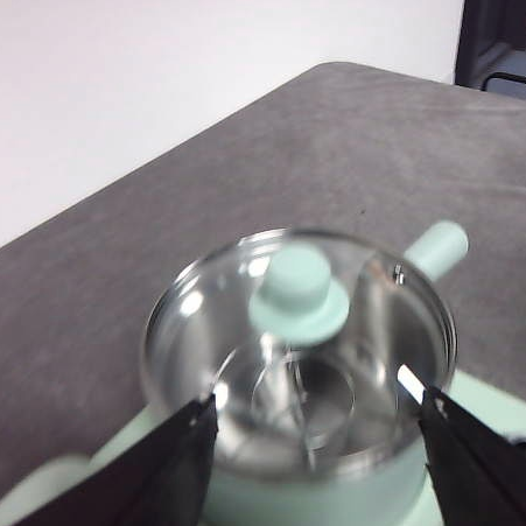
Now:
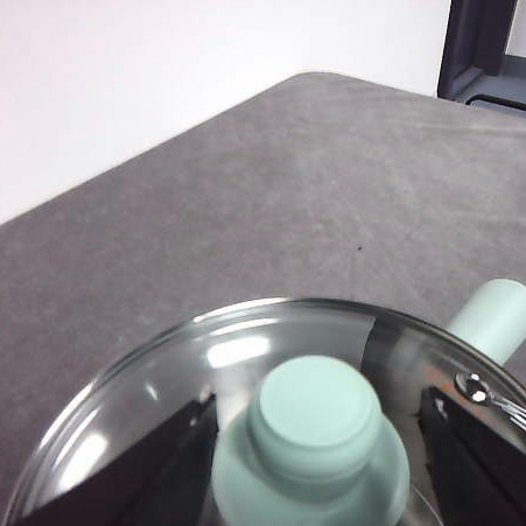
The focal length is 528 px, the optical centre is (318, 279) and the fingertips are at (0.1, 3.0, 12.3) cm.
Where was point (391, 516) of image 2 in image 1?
[335, 323]
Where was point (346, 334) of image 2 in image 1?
[330, 251]
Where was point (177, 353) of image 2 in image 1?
[234, 262]
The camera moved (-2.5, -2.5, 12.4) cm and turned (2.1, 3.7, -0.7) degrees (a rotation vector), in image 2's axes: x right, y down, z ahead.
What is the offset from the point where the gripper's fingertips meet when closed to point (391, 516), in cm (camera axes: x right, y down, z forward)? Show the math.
Same point in image 1: (335, 323)
Lens distortion: small
Corrected for the turn = (335, 323) rotated by (-2.1, -3.7, 0.7) degrees = (300, 343)
Shift in y = 343 - 516 = -173 px
Pixels from centre = 343 - 279 = 64 px
Depth = (focal length · move down - pixels from centre · move ahead) / shift = (528 · (-2.5) - 64 · 12.4) / (-173) = (-1320 - 793.6) / (-173) = -2113.6 / (-173) = 12.2 cm
Right of the camera = (x - centre x) · depth / focal length = (391 - 318) · 12.2 / 528 = 1.7 cm
Down from the camera = (y - centre y) · depth / focal length = (516 - 279) · 12.2 / 528 = 5.5 cm
From the fingertips = (right, down, depth) - fingertips = (1.7, 5.5, 12.2) - (0.1, 3.0, 12.3) = (1.6, 2.5, -0.1) cm
If I closed now, would that point be between the fingertips? no
